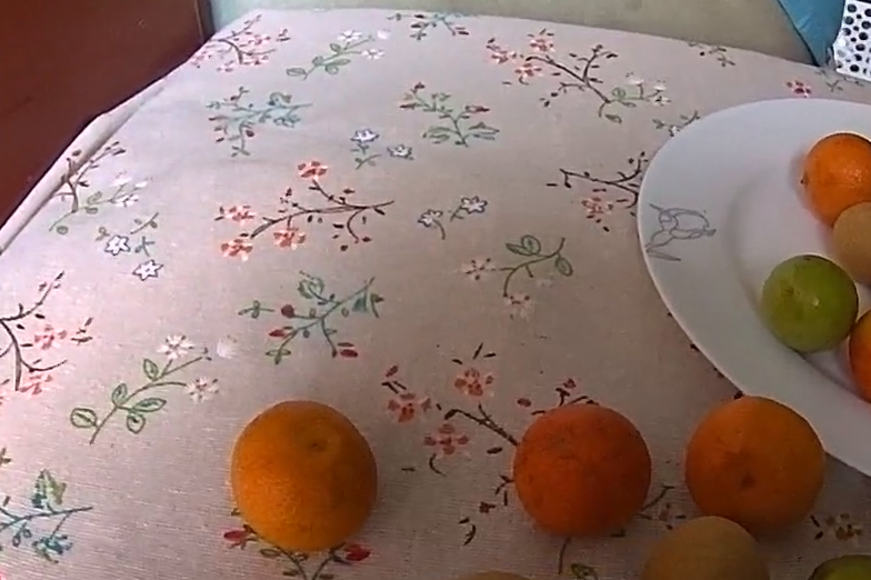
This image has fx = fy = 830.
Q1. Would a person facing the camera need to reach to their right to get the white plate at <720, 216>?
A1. no

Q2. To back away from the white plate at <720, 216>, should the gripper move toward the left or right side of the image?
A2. left

